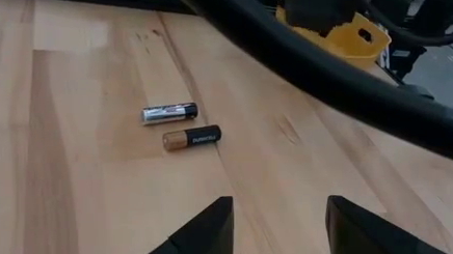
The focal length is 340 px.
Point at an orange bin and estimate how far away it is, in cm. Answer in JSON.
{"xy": [344, 43], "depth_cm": 50.1}
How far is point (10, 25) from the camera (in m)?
0.333
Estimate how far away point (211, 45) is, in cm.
42.3
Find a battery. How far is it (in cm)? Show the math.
Position in the image: (157, 114)
Opposite edges: (141, 117), (198, 109)
Size in pixels = √((198 - 141)² + (117 - 109)²) = 58 px
Real size ≈ 5.0 cm
Distance from the camera = focal length · real size / size in pixels = 340 · 5.0 / 58 = 29.3 cm
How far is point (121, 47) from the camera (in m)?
0.361
